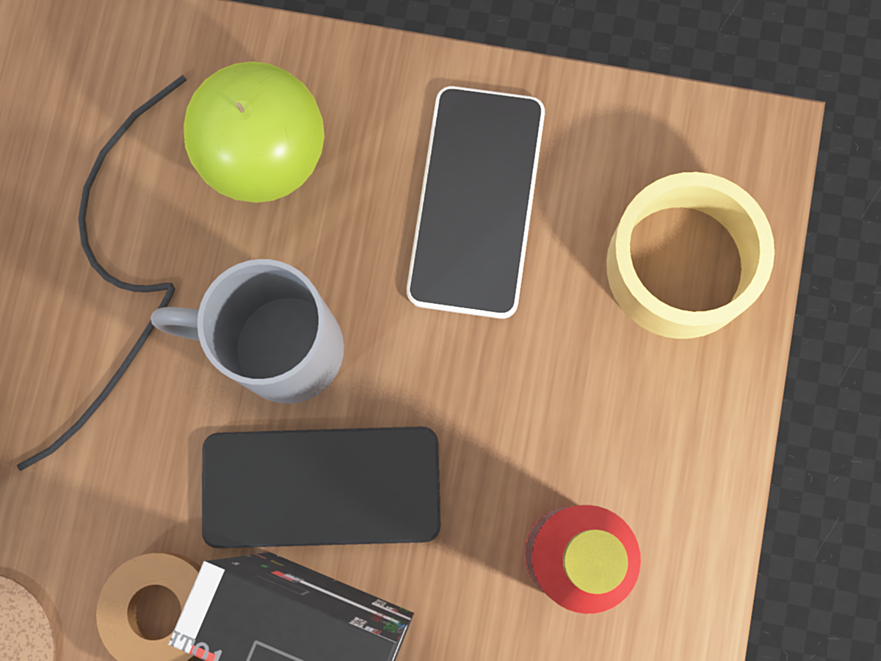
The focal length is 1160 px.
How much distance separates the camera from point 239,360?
2.359ft

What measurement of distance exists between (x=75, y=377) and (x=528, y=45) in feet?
3.321

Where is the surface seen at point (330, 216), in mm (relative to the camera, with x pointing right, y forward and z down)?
(-70, 737, -72)

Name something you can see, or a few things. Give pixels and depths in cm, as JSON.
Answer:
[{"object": "phone", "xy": [321, 487], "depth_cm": 70.1}]

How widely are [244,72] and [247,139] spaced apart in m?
0.043

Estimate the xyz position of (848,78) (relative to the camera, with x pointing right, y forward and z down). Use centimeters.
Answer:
(54.8, 156.0, -33.8)

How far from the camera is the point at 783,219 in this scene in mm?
729

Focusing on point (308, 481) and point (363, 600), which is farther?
point (308, 481)

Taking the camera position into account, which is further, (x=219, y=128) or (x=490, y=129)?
(x=490, y=129)

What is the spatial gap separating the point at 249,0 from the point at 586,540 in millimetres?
1227

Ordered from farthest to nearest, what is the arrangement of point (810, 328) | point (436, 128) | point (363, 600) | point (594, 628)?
1. point (810, 328)
2. point (436, 128)
3. point (594, 628)
4. point (363, 600)

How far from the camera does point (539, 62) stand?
2.462 ft

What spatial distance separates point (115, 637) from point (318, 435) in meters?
0.166

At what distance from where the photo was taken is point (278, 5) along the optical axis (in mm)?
1598

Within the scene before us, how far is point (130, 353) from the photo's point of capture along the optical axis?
721 millimetres

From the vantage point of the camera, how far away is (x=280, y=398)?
0.688 m

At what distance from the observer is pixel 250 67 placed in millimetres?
684

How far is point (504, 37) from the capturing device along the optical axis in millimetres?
1582
